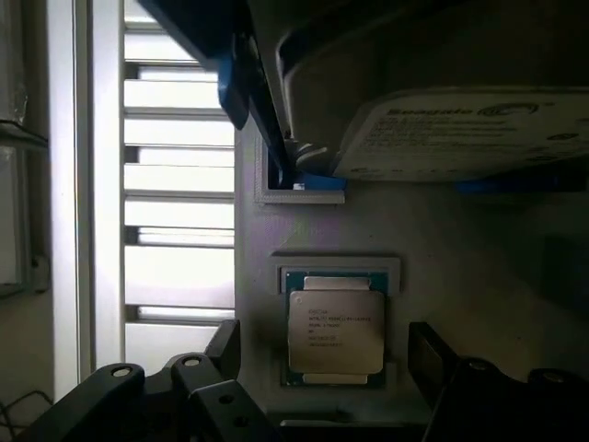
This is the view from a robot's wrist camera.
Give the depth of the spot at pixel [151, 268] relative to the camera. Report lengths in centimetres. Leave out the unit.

18.1

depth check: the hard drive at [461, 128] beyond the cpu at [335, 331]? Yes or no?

no

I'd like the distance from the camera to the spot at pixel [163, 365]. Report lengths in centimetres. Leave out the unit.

18.4

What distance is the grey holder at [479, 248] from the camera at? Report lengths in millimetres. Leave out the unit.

167

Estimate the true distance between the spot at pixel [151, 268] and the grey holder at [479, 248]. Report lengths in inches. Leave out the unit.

6.2

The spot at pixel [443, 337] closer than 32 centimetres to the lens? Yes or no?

yes

